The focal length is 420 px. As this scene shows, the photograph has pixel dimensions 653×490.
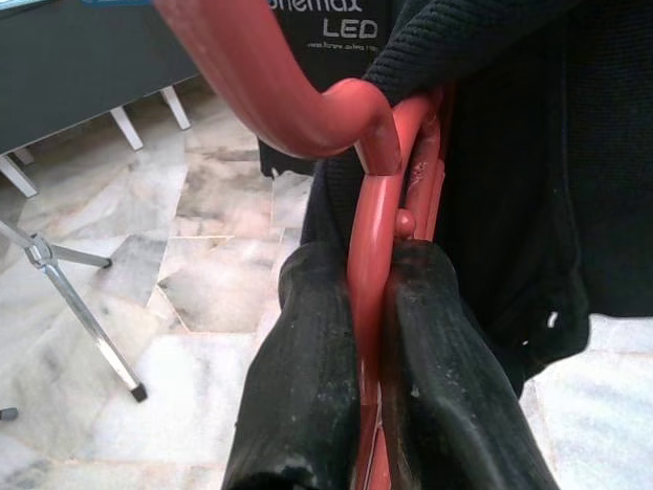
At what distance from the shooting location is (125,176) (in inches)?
56.92

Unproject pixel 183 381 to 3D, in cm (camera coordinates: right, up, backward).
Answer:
(-30.9, -29.8, -91.1)

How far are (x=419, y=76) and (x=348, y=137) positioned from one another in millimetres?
31

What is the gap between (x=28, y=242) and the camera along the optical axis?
79.6 cm

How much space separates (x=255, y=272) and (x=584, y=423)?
0.76 m

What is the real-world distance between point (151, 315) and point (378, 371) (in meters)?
1.07

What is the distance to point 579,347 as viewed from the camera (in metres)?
0.15

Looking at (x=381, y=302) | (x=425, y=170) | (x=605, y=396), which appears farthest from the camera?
(x=605, y=396)

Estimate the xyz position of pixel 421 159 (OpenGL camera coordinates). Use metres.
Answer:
(0.024, 0.021, -0.105)

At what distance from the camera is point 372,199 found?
0.263 feet

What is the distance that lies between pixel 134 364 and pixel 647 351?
1.07 m

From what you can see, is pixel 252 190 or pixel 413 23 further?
pixel 252 190

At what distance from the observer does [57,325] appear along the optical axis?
3.493 ft

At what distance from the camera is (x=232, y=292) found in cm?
104.4

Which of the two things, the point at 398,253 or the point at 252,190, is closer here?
the point at 398,253

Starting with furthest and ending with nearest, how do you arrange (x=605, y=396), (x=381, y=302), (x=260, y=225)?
(x=260, y=225), (x=605, y=396), (x=381, y=302)

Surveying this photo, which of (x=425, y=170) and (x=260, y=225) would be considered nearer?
(x=425, y=170)

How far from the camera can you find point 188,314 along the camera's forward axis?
40.19 inches

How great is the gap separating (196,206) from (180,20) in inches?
50.30

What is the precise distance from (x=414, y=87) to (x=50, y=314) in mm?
1262

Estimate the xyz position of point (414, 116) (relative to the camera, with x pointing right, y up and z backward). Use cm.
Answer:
(1.8, 2.6, -8.6)

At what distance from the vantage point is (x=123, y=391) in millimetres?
919

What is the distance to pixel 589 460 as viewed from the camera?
0.71 metres
